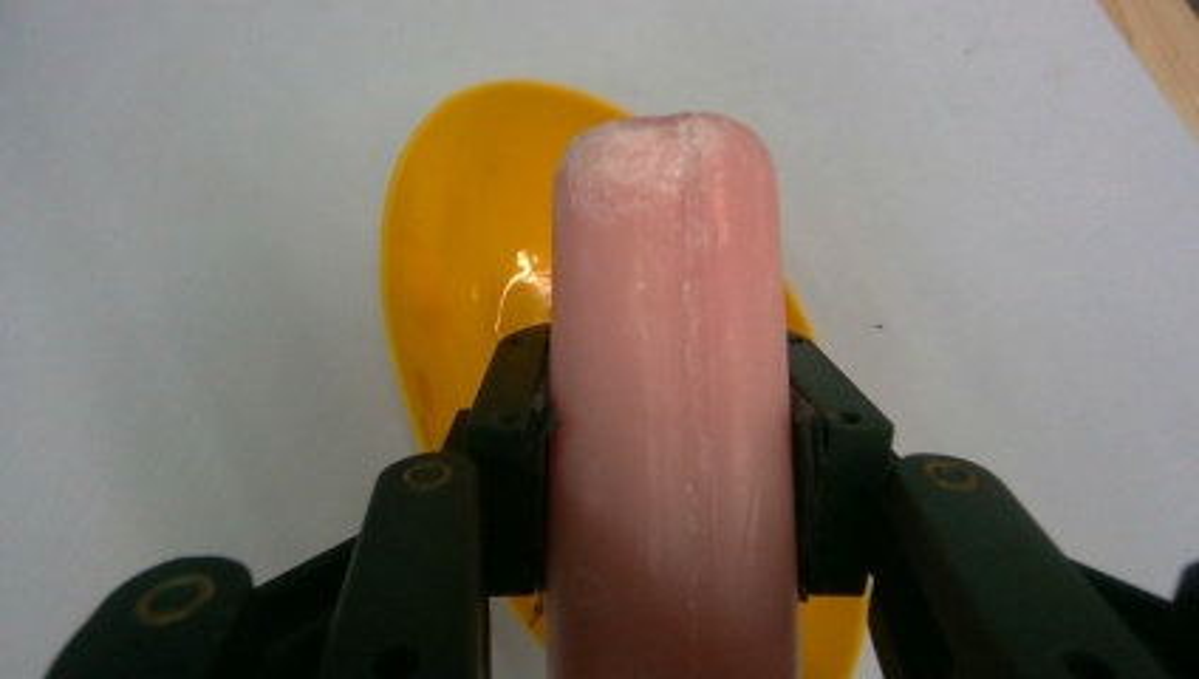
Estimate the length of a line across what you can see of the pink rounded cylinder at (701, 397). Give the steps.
True size ≈ 2.9 cm
Opposite edges: (555, 397), (787, 397)
Size in the image = 787 − 555 = 232 px
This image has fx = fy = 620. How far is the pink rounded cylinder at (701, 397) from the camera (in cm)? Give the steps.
Depth = focal length × true size / size in the image = 620 × 2.9 / 232 = 7.8 cm
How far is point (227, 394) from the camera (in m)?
0.157
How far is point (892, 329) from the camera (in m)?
0.177
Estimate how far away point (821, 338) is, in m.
0.174
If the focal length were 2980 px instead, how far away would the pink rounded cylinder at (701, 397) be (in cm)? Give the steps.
Depth = focal length × true size / size in the image = 2980 × 2.9 / 232 = 37.2 cm
